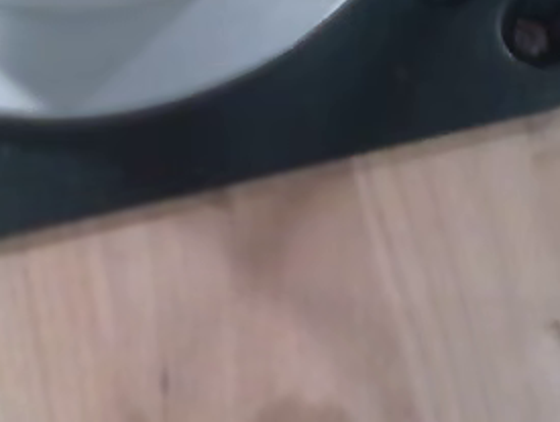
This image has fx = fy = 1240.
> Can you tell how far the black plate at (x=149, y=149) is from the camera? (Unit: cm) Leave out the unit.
18.1
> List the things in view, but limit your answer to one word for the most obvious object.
Plate
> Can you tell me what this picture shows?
A blurry close-up shows a dark, flat piece with a curved edge around something pale grey, resting on a light wooden surface.
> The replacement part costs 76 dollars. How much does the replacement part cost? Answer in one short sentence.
The replacement part costs 76 dollars.
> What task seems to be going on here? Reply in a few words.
No clear task visible
